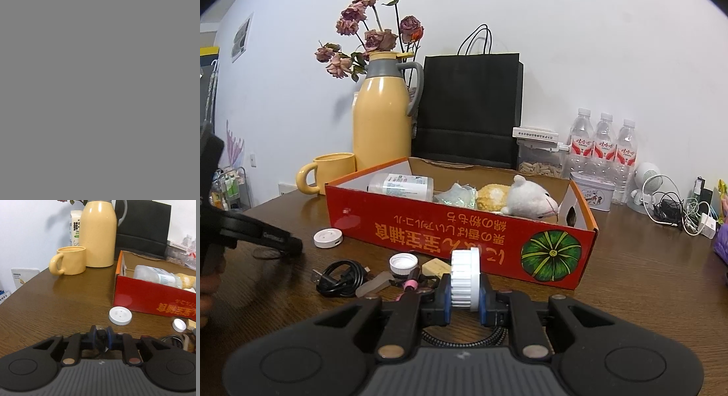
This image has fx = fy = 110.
1. Give me the range from the camera to the surface at (180, 236). Report lengths in centimetres. A rough figure will do. Reply in plain English.
That's 43 cm.
2. How much distance lies between the surface at (178, 286) and the surface at (12, 317), point to point, in centimetres? A rough figure will do. Reply in plain English.
approx 39 cm
3. The surface at (192, 272) is how far from the camera, in centimetres? A rough figure will do. Reply in plain English.
32 cm, roughly.
4. What is the depth value of the surface at (183, 260), in centimetres? A rough figure will do. Reply in plain English.
About 40 cm.
5. How far would I have to move to get from the surface at (34, 318) to the surface at (180, 236) in a straight line, in centimetres? A rough figure will do. Reply in plain English.
That's roughly 73 cm.
6. Camera-to-surface at (34, 318) range, in centimetres? A rough figure will do. Reply in plain English.
Somewhere near 19 cm.
7. I need the actual distance from the surface at (183, 260) to the surface at (20, 361), not the on-screen one. Report lengths in centimetres. A rough figure will do. Reply in plain English.
I'd say 61 cm.
8. Estimate the distance between the camera and the surface at (20, 361). Report lengths in centimetres. A rough figure will do. Reply in plain English.
It's about 5 cm away.
